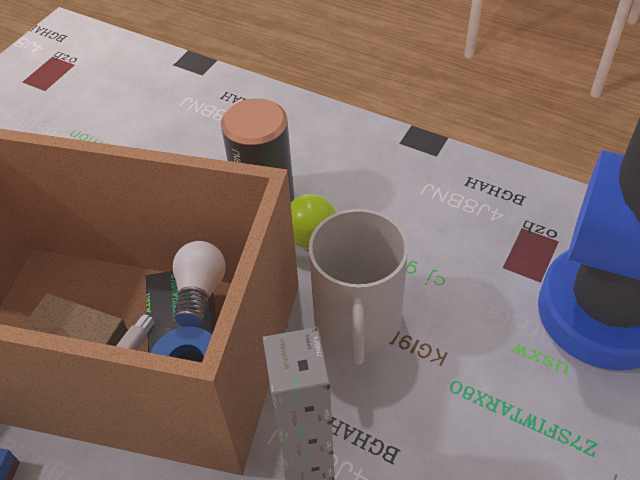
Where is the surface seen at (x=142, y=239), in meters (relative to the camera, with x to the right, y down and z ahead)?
(-0.174, 0.000, 0.726)

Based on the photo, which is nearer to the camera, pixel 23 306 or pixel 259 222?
pixel 259 222

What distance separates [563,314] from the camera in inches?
26.69

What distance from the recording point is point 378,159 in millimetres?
858

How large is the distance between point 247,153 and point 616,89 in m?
1.682

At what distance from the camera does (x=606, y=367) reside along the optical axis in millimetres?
674

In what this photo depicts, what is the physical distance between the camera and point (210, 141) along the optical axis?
2.906ft

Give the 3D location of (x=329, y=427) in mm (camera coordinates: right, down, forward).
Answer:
(7, 131, 518)

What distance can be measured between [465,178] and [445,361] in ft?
0.777

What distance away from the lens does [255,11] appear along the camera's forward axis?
2387 mm

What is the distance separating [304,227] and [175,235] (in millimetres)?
127

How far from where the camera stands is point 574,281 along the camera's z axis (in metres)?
0.700

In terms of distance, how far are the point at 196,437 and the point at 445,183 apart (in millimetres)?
407

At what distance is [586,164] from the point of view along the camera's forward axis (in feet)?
6.295

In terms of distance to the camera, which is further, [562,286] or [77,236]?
[77,236]

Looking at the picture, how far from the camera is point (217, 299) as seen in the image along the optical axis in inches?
29.13

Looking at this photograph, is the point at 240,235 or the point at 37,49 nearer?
the point at 240,235
